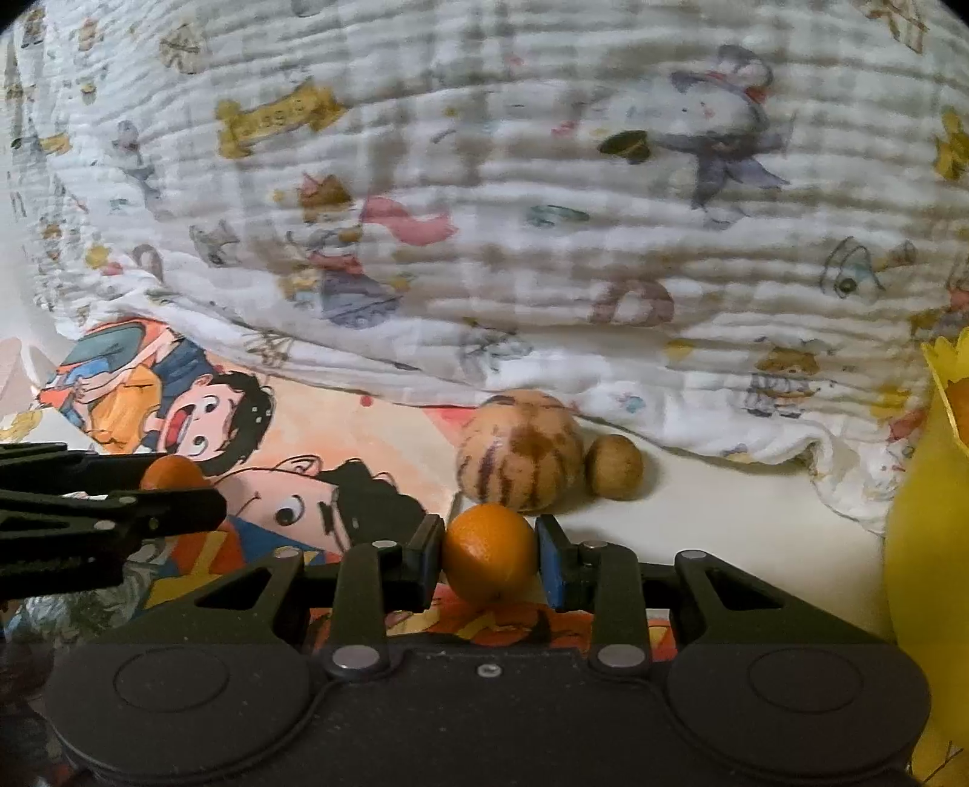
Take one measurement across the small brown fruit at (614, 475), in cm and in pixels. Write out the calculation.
Physical span ≈ 2.8 cm
Edge pixels: (614, 434), (614, 499)
Span in pixels = 499 - 434 = 65 px
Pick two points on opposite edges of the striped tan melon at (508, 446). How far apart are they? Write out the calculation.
Physical span ≈ 4.9 cm
Edge pixels: (462, 435), (581, 463)
Span in pixels = √((581 - 462)² + (463 - 435)²) = 122 px
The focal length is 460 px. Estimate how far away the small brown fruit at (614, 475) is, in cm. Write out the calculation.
Depth = focal length × physical span / span in pixels = 460 × 2.8 / 65 = 19.8 cm
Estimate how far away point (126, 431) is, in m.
0.214
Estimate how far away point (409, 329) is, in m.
0.214
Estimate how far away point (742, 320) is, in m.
0.174
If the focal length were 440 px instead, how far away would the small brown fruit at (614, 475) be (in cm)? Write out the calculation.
Depth = focal length × physical span / span in pixels = 440 × 2.8 / 65 = 19.0 cm
